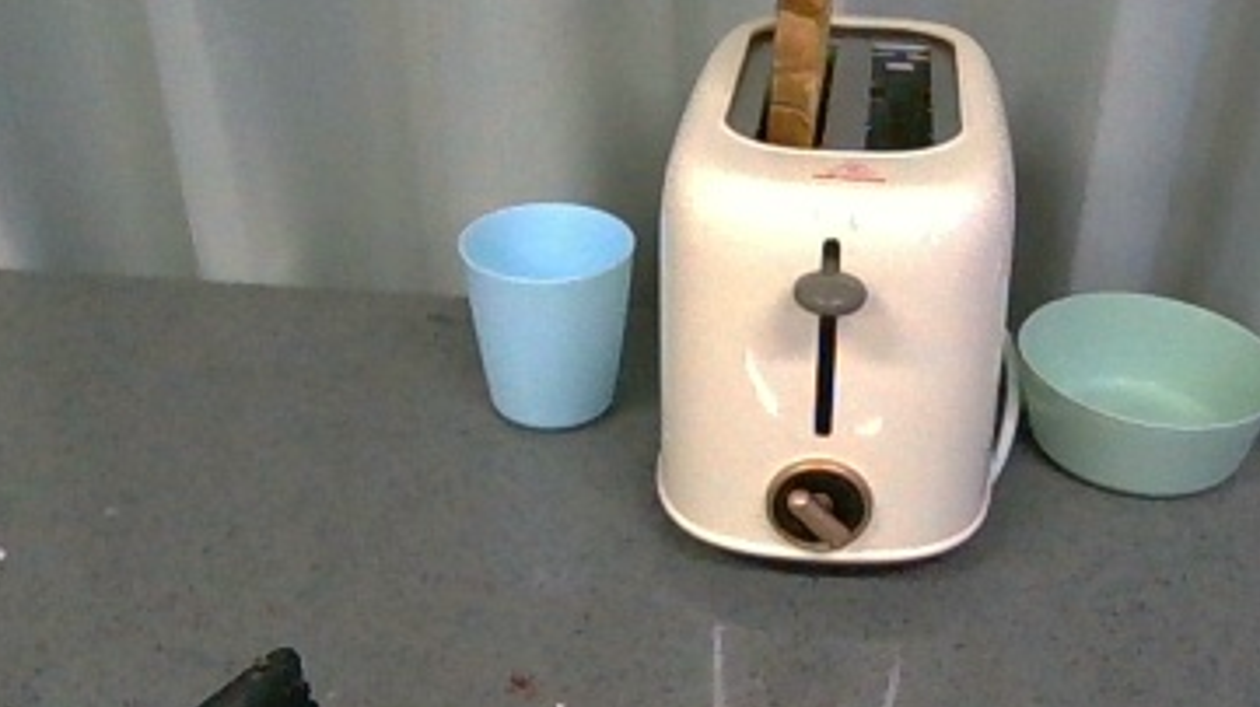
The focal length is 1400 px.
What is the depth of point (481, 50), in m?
0.670
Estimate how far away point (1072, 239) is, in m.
0.717
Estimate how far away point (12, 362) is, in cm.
68.9
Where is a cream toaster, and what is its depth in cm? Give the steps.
Pixel: (838, 267)
Edge pixels: (663, 290), (1006, 290)
Apparent size = 1006 - 663 = 343 px
Actual size ≈ 12.3 cm
Depth = focal length × actual size / apparent size = 1400 × 12.3 / 343 = 50.2 cm
